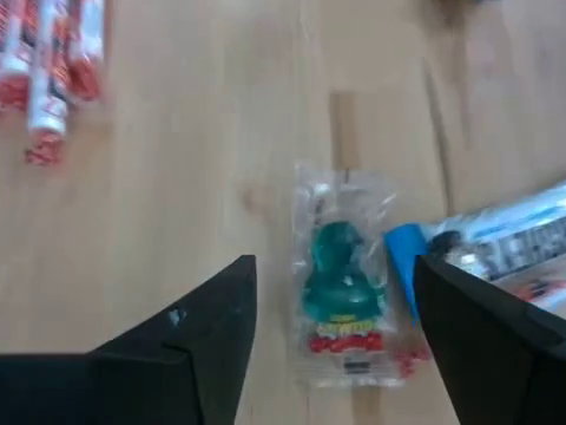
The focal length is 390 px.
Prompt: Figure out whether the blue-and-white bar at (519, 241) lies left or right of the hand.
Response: Right.

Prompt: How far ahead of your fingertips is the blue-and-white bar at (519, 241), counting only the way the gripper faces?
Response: 30 mm.

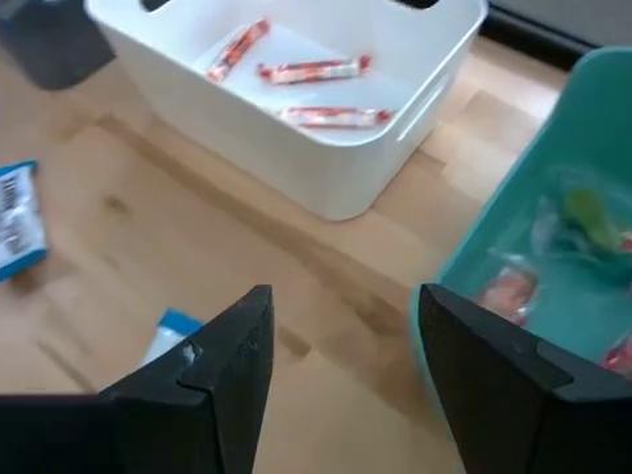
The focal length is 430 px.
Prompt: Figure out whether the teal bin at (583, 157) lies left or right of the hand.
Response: Right.

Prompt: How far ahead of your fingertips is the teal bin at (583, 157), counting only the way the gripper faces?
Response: 159 mm.

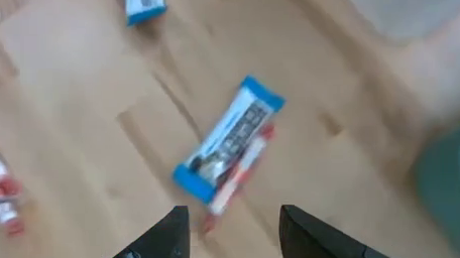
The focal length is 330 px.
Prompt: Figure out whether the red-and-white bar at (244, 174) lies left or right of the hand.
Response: Right.

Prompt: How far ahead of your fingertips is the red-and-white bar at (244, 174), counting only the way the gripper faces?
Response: 120 mm.

